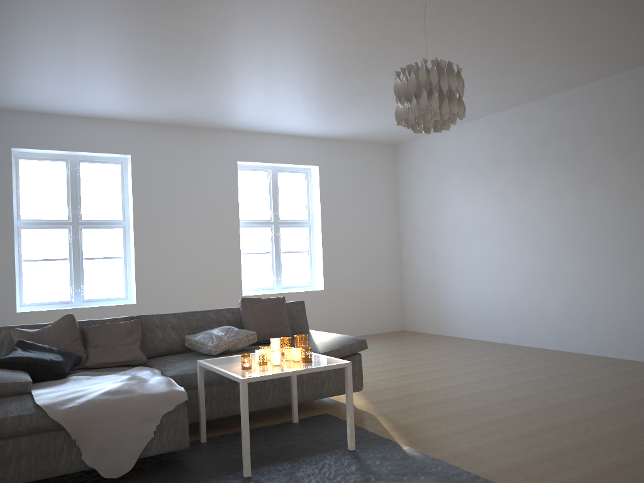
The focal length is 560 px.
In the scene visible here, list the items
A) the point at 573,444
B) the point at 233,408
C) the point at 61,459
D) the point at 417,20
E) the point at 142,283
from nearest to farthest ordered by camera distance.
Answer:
the point at 61,459 < the point at 573,444 < the point at 233,408 < the point at 417,20 < the point at 142,283

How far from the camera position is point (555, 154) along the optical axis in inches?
239

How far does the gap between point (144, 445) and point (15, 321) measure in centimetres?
364

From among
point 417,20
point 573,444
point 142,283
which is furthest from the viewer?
point 142,283

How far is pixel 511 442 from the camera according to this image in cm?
320

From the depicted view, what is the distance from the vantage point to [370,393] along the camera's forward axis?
4517 millimetres

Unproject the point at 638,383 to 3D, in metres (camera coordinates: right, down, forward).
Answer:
(2.53, 1.07, 4.47)

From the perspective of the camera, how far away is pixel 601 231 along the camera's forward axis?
18.5 ft

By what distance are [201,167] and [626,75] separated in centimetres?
470

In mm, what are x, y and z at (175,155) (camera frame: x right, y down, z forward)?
(-1760, -1135, 6684)

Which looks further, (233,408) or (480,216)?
(480,216)

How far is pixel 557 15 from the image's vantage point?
403 centimetres

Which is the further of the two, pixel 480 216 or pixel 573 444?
pixel 480 216

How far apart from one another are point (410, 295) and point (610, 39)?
4.50 metres

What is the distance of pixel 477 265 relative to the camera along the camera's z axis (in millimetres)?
7071

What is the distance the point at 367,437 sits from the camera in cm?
339

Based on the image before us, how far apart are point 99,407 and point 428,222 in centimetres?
579

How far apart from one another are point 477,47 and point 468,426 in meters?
3.00

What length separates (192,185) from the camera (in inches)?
267

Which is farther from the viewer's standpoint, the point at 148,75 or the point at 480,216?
the point at 480,216

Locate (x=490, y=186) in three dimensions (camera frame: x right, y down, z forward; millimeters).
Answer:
(2070, -786, 6863)

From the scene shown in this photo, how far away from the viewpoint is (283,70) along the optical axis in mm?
4929

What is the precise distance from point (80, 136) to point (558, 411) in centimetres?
541
